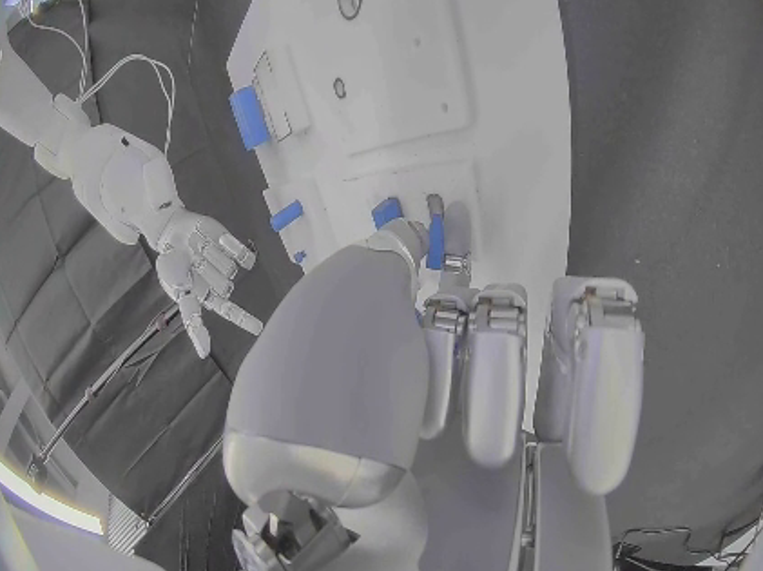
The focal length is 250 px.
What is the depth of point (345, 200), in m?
0.223
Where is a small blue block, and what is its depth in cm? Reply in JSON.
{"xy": [245, 106], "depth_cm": 23.6}
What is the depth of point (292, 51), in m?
0.177
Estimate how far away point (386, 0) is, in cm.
10.5
